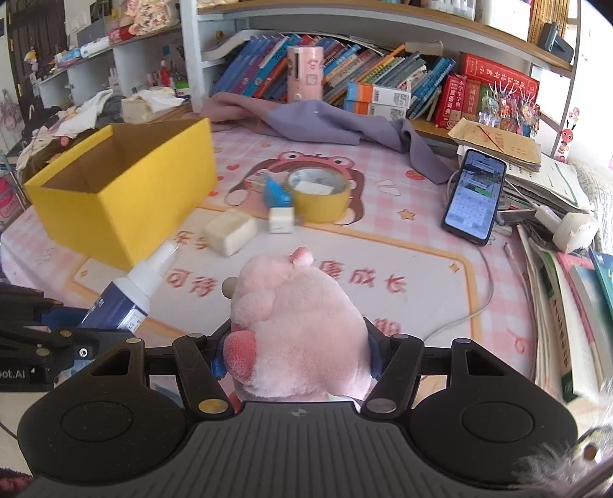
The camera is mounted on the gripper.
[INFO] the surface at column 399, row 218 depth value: 38.7 centimeters
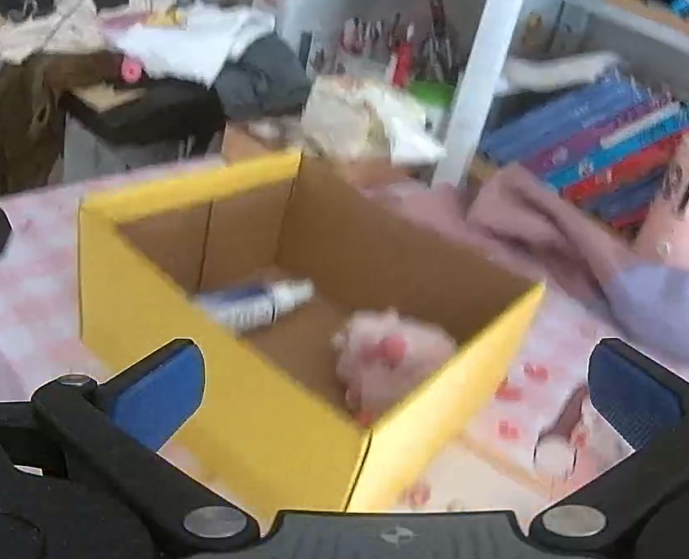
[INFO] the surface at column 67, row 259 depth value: 49.6 centimeters
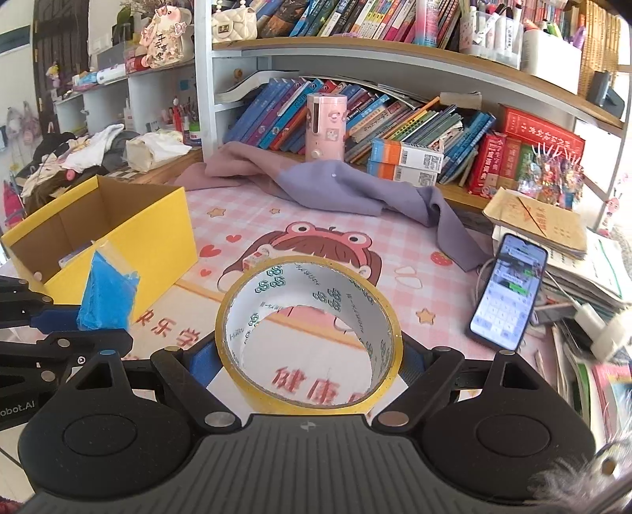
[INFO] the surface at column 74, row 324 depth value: 13.6 centimeters
